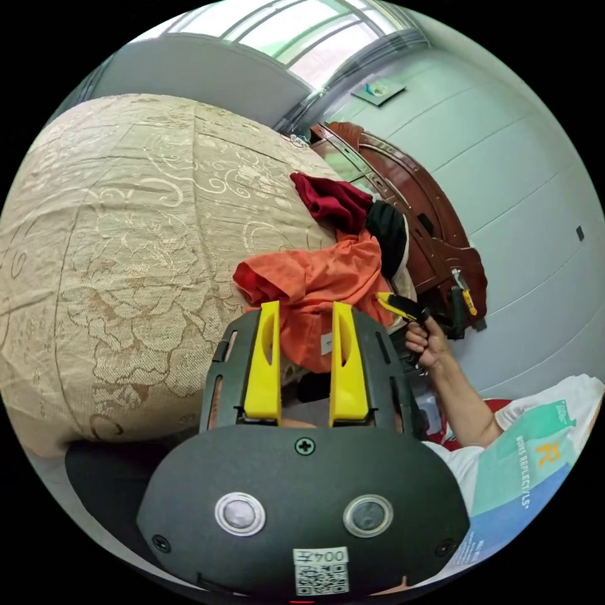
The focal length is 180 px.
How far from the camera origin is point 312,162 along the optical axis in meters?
1.284

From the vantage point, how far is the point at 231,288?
12.15 inches

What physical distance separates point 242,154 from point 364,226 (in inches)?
26.90

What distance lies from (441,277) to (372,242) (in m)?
0.765

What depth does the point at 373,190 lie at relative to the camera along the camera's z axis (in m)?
1.255

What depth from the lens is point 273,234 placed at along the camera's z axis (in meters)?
0.477

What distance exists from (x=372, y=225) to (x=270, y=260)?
72.4cm

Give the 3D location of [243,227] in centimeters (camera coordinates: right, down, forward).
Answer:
(-16.0, -20.2, 40.7)

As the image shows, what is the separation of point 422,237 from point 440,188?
547 millimetres

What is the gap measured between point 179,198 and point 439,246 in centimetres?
162.4

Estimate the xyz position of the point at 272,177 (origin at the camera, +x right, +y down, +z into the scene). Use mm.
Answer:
(-147, -567, 641)

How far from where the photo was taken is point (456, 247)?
1047mm

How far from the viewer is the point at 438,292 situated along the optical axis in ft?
3.485

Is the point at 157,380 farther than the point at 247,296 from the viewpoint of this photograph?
No

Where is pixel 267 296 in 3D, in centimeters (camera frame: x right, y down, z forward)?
(-7.0, -2.0, 31.4)

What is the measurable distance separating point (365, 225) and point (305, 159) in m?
1.037

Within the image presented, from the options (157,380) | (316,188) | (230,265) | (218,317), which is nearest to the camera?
(157,380)

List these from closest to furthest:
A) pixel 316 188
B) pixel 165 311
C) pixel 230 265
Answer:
pixel 165 311 → pixel 230 265 → pixel 316 188

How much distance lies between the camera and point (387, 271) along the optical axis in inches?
37.16

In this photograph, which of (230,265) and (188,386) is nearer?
(188,386)

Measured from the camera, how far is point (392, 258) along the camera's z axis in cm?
87.7

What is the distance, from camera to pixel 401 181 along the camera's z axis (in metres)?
1.217

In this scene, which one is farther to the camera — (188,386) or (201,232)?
(201,232)
